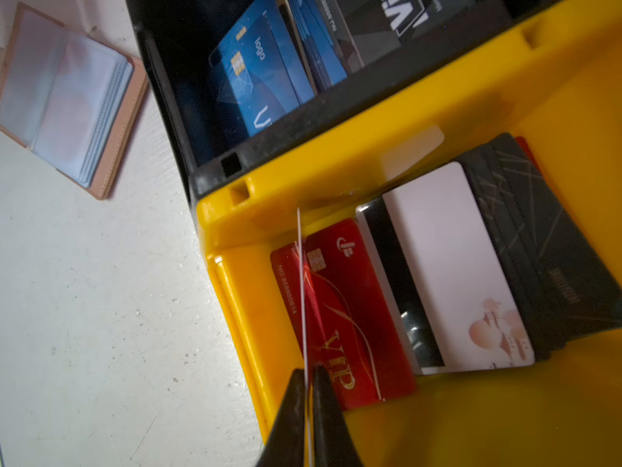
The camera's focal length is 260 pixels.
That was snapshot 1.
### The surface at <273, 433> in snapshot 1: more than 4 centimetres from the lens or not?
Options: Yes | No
Yes

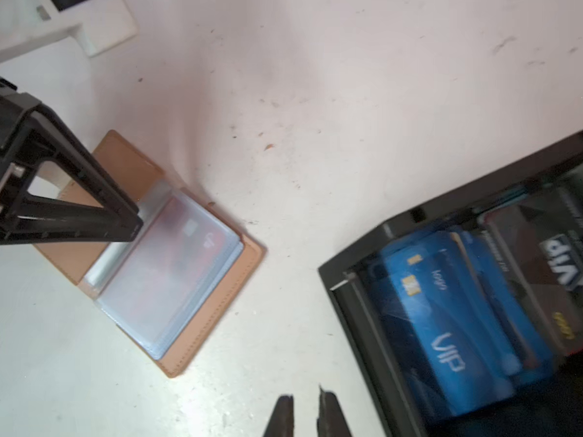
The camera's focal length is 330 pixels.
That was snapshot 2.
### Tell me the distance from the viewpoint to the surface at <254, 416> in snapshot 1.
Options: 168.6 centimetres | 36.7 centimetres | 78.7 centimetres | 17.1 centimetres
17.1 centimetres

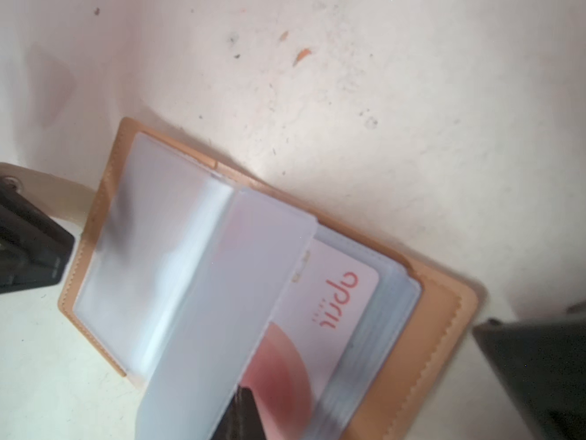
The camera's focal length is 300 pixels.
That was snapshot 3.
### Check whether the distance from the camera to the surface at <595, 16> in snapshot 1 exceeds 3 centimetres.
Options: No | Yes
Yes

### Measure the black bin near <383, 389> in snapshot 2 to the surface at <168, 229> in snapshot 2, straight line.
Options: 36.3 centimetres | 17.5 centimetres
17.5 centimetres

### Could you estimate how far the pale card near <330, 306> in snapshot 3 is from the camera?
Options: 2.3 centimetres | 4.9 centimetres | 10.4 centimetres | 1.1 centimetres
10.4 centimetres

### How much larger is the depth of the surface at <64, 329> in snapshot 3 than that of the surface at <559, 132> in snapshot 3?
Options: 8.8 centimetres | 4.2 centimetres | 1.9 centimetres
4.2 centimetres

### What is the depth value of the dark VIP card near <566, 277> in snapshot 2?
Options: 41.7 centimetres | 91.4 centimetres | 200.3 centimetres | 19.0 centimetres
19.0 centimetres

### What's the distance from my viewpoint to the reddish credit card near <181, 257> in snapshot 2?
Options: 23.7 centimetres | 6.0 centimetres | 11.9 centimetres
23.7 centimetres

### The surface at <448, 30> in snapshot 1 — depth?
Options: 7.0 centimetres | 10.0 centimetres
7.0 centimetres

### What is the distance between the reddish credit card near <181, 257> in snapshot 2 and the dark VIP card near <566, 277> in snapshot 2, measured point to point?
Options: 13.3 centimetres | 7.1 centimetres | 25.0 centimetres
25.0 centimetres

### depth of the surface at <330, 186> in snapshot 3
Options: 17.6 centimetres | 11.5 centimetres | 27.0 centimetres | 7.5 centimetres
11.5 centimetres

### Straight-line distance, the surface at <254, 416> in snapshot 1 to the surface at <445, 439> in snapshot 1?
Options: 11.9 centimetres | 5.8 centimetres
11.9 centimetres

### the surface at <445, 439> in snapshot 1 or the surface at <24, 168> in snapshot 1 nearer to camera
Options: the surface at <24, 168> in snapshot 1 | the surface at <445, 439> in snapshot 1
the surface at <445, 439> in snapshot 1

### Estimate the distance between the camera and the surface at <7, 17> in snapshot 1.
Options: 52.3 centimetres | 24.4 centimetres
24.4 centimetres

